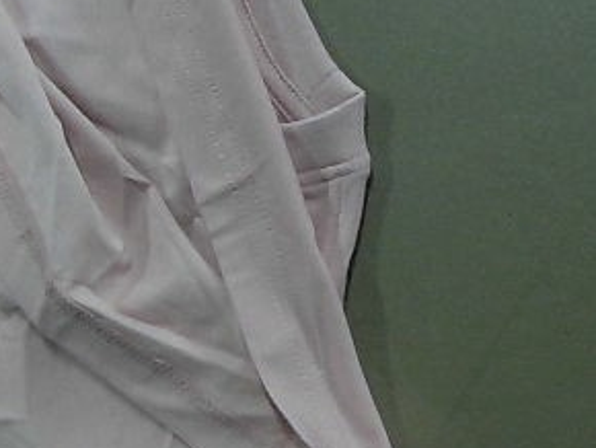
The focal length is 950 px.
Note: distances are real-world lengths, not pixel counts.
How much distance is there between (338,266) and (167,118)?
75mm

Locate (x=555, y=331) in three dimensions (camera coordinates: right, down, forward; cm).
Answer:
(7.6, 3.2, 27.8)

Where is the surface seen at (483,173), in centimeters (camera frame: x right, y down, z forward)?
(5.6, -1.5, 28.4)

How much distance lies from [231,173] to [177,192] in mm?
21

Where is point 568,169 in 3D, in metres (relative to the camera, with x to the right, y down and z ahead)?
(0.079, -0.016, 0.277)

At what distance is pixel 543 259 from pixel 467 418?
0.05m

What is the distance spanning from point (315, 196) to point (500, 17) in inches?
3.11

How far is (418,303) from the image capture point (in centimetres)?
29.0

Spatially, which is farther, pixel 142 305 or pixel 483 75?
pixel 142 305

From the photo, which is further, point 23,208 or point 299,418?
point 23,208

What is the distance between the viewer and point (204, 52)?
309 mm

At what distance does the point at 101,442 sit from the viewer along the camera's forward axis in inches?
12.55

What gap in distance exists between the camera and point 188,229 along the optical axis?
1.026ft

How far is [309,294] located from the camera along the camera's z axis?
0.29 meters

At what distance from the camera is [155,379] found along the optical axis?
314mm

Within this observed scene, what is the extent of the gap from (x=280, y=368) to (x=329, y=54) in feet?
0.33

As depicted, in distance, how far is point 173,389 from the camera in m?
0.31

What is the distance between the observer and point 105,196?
1.055 ft

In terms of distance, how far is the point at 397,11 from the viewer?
29.2 centimetres

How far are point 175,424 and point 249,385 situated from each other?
0.03 m
